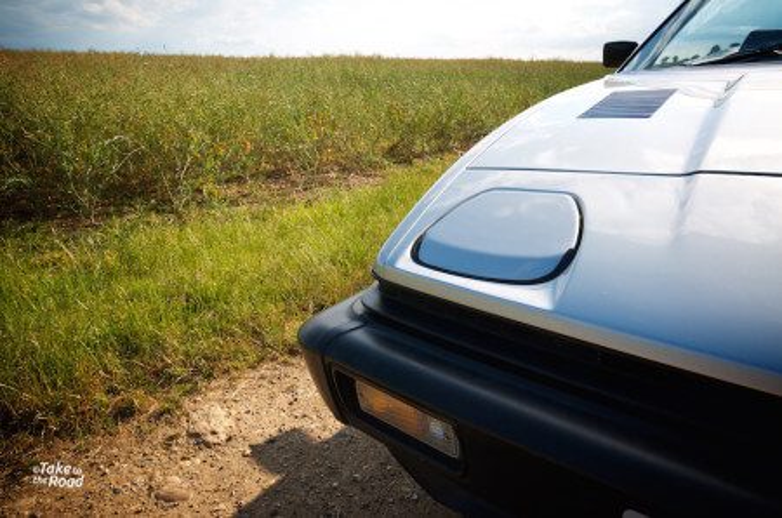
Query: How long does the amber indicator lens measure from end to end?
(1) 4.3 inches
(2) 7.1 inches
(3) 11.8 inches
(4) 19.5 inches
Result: 2
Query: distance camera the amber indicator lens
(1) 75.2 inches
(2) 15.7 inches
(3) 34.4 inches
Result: 3
